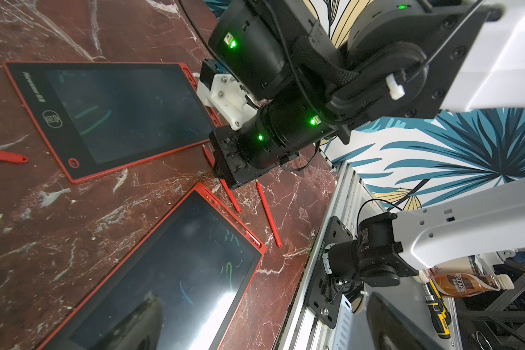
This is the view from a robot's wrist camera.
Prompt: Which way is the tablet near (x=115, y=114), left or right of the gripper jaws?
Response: Left, that's it.

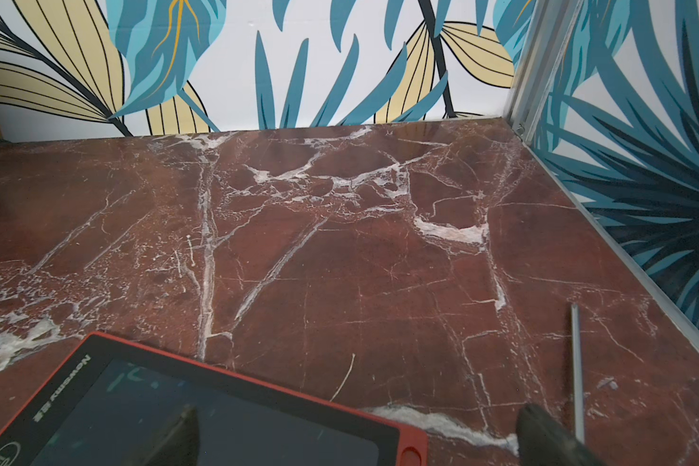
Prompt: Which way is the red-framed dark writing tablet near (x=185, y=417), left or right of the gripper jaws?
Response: Left, that's it.

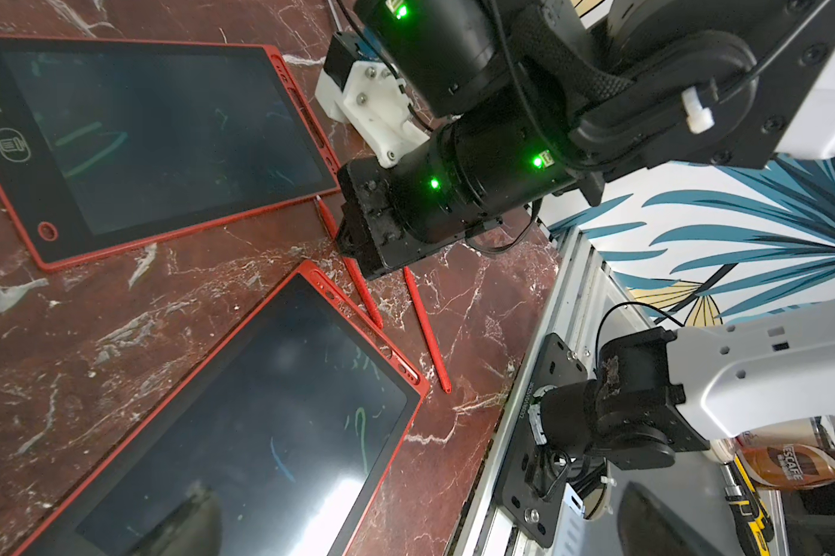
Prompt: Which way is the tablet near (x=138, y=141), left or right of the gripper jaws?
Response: Left, that's it.

